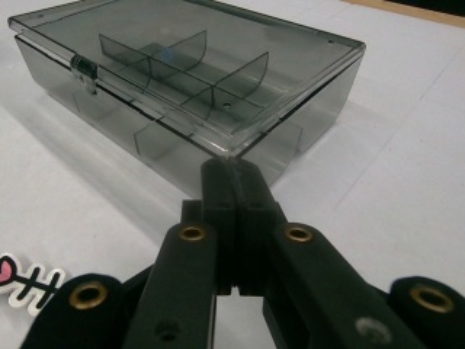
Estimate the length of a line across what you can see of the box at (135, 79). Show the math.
Actual size ≈ 20.0 cm
Opposite edges: (19, 47), (325, 132)
Size in pixels = √((325 − 19)² + (132 − 47)²) = 318 px
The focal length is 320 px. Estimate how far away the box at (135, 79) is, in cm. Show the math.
Distance = focal length × actual size / size in pixels = 320 × 20.0 / 318 = 20.1 cm
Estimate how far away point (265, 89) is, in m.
0.231
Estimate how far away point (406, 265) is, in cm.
13.6
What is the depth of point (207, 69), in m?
0.254
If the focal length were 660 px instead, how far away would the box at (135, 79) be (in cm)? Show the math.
Distance = focal length × actual size / size in pixels = 660 × 20.0 / 318 = 41.5 cm
